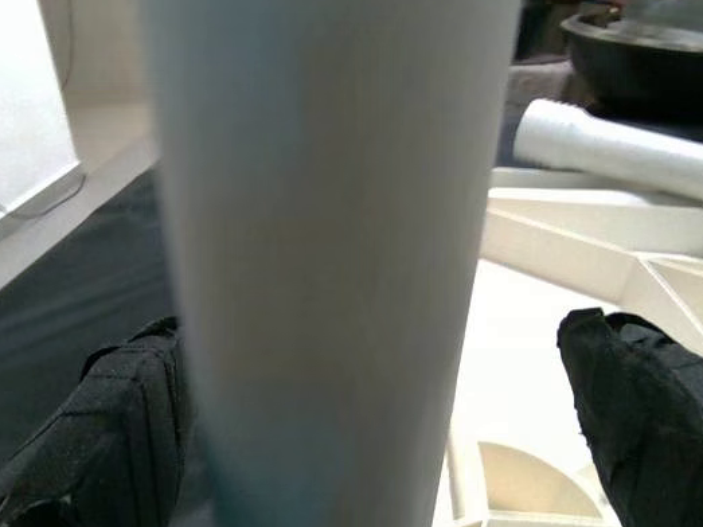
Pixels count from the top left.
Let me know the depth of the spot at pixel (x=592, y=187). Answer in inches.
I'd say 14.2 in.
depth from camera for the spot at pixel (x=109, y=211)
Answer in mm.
386 mm, roughly.
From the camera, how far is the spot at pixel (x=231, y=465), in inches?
Around 2.9 in.
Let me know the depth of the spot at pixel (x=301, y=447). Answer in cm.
6.8 cm.
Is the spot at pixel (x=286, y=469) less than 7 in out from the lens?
yes
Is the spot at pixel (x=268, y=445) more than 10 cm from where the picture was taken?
no
